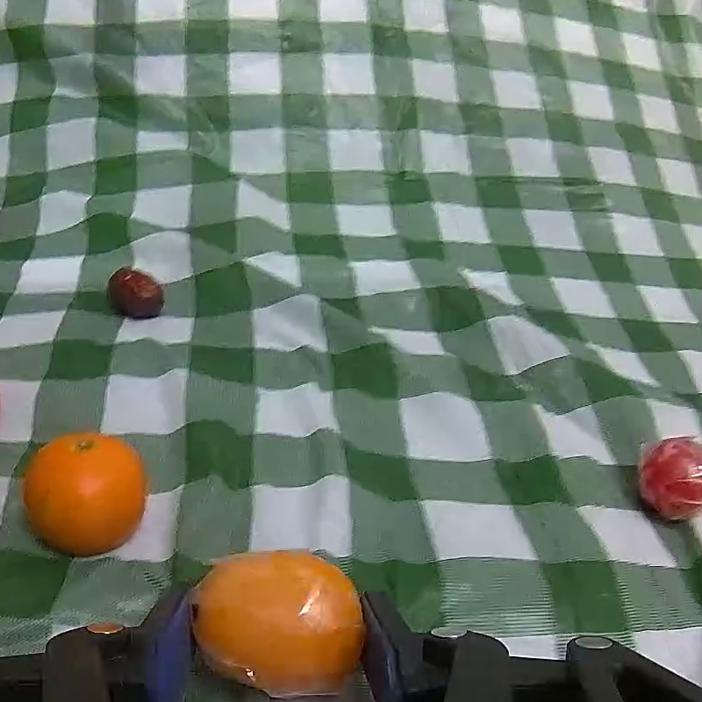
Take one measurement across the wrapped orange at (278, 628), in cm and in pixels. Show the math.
Physical size ≈ 3.0 cm
Edges: (276, 550), (280, 697)
Apparent size = sqrt((280 - 276)^2 + (697 - 550)^2) = 147 px
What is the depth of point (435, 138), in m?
0.381
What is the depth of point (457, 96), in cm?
38.2
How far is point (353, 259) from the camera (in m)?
0.336
